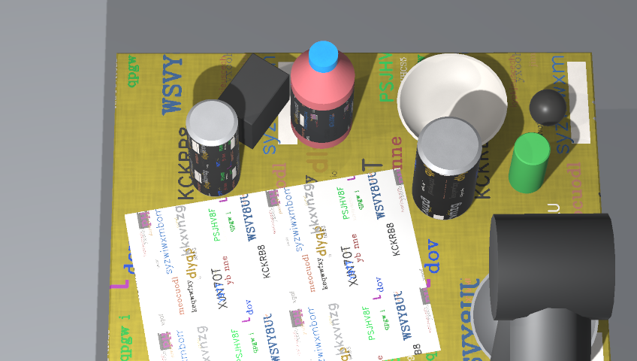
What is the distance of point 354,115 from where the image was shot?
2.591 meters

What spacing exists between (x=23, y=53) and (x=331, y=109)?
3.461 ft

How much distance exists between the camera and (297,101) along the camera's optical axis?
249.8 centimetres

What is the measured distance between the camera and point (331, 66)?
2444 millimetres

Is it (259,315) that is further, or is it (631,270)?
(631,270)

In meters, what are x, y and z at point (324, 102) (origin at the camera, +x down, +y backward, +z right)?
(-0.080, -2.474, 0.006)

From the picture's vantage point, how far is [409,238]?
8.309ft

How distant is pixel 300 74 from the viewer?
247.3 cm

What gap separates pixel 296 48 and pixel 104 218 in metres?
0.377

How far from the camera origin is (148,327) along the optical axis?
2.488 metres

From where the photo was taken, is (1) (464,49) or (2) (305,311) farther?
(1) (464,49)

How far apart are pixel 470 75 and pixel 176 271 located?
1.265ft

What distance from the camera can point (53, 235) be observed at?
10.921ft

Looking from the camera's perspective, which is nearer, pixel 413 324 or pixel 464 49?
pixel 413 324

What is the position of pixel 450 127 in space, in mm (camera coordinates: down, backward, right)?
(-54, -2451, 134)

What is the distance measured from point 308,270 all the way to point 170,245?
14.8cm

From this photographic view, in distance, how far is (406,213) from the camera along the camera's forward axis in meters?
2.544
